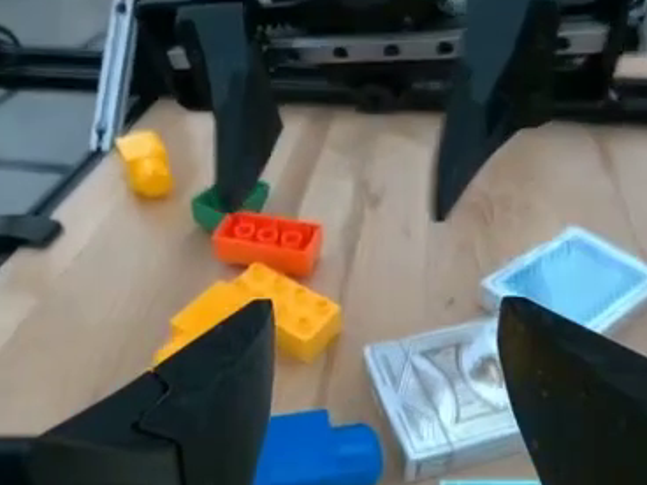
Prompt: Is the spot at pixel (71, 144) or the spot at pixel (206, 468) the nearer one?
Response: the spot at pixel (206, 468)

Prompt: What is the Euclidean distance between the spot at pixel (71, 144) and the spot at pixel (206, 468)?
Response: 2274 mm

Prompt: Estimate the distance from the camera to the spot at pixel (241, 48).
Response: 200 mm

